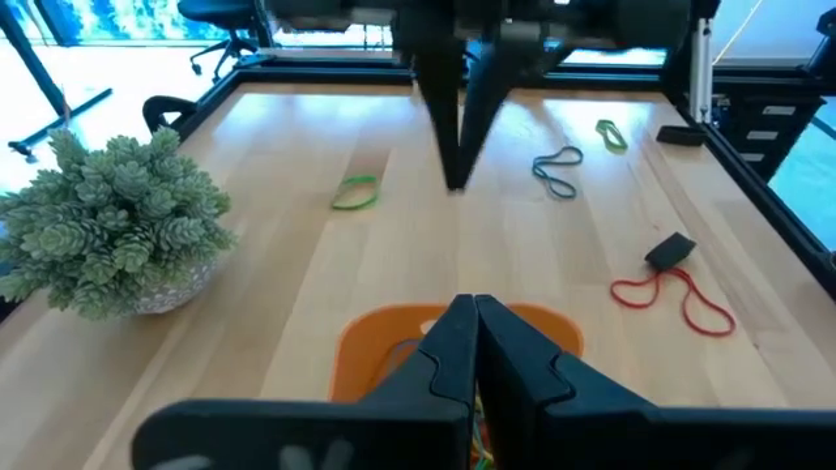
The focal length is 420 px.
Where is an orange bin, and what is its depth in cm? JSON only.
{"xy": [382, 337], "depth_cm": 25.4}
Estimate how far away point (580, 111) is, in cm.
63.7
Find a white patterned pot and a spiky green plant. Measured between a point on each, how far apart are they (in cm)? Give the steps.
White patterned pot: at (166, 298), depth ≈ 33.6 cm
Spiky green plant: at (111, 219), depth ≈ 27.6 cm
Gap in the image plane ≈ 6.0 cm
Depth gap = 33.6 - 27.6 = 6.0 cm
Straight-line distance = √(gap in the image plane² + depth gap²) = √(6.0² + 6.0²) = 8.5 cm
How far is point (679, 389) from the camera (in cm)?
30.2
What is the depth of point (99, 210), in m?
0.275
